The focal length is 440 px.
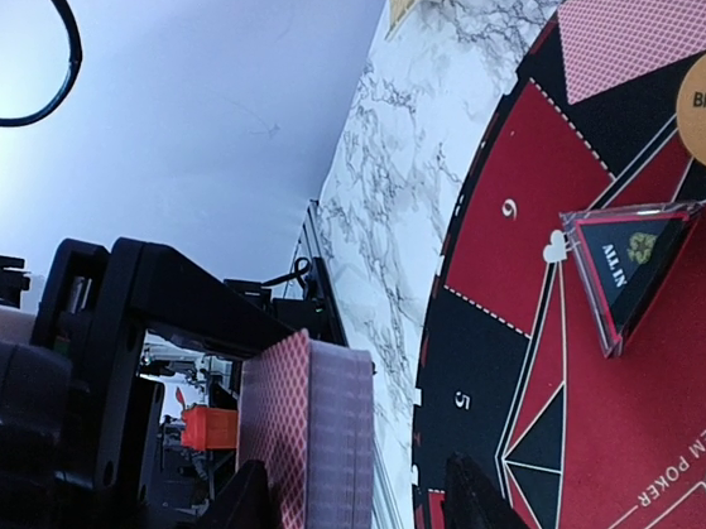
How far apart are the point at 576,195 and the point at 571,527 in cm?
15.3

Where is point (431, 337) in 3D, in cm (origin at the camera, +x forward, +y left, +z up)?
(29.4, -5.4, -5.0)

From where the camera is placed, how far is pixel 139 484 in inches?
4.93

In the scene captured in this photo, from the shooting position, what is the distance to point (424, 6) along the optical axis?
0.354 meters

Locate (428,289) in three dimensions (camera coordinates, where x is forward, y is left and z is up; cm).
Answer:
(30.6, -5.4, -1.8)

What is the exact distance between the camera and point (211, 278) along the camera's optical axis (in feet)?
0.393

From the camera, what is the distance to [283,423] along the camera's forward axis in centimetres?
9.2

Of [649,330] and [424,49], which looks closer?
[649,330]

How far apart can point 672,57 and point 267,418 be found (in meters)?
0.197

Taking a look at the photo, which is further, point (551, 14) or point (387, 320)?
point (387, 320)

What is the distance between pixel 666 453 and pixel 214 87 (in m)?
0.575

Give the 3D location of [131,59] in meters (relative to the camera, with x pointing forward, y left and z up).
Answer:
(0.461, 0.280, 0.257)

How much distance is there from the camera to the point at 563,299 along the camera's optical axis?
18.6 centimetres

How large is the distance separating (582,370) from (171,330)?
16.4 cm

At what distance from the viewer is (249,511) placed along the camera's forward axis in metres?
0.074

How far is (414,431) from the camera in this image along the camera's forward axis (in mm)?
295

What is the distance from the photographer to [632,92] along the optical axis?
152mm

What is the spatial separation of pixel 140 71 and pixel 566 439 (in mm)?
577

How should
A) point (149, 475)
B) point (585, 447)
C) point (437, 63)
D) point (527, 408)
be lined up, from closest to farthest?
point (149, 475)
point (585, 447)
point (527, 408)
point (437, 63)

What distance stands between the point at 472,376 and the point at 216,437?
0.688 meters

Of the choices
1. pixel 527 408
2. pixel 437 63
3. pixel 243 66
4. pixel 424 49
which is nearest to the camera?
pixel 527 408

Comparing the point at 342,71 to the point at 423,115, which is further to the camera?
the point at 342,71

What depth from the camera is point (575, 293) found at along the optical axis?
17.9 cm
